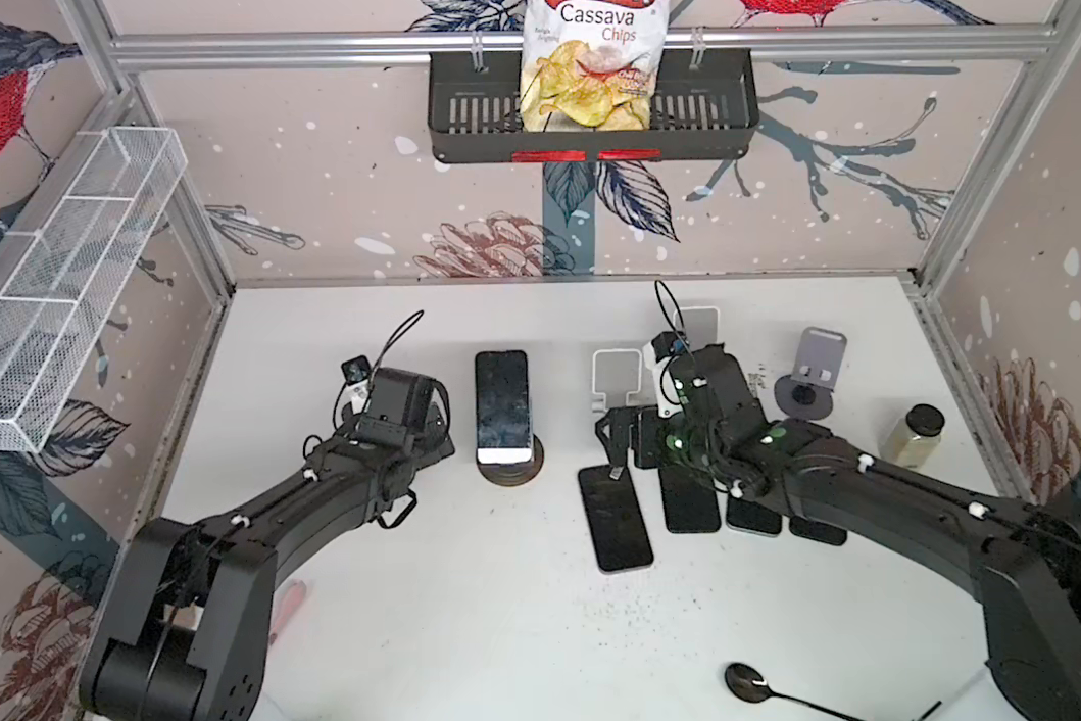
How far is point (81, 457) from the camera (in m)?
0.913
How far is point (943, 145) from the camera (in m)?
1.085
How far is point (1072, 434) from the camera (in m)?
0.947
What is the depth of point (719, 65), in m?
0.953
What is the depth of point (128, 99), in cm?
97.1
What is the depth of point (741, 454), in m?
0.660
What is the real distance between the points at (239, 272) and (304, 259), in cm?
12.2
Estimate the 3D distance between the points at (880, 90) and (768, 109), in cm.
15.5
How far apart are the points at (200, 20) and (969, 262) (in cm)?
118.1
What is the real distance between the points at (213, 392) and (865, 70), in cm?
105.0
